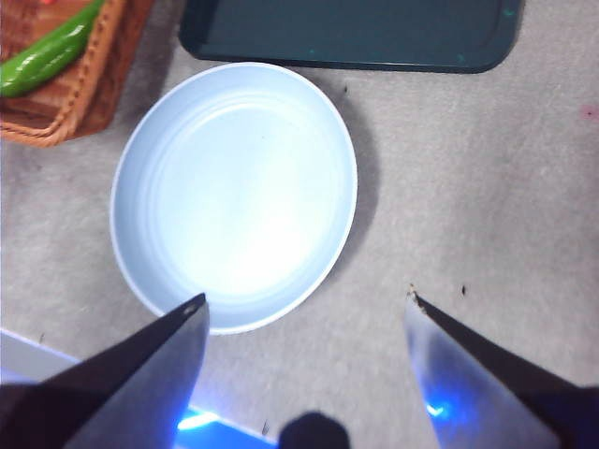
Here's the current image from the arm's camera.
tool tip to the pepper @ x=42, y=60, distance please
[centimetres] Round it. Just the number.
38
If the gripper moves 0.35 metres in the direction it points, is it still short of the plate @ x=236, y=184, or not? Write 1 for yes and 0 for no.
0
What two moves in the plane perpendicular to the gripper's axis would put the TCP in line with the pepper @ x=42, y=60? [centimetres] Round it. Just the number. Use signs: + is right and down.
[-24, -7]
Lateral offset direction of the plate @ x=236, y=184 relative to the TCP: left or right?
left
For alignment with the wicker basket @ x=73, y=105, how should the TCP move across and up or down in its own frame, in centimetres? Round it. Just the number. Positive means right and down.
[-18, -4]
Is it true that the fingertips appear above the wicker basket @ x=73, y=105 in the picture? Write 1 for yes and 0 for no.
0
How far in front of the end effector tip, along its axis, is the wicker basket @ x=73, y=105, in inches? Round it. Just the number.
9
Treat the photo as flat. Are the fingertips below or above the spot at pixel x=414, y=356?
above
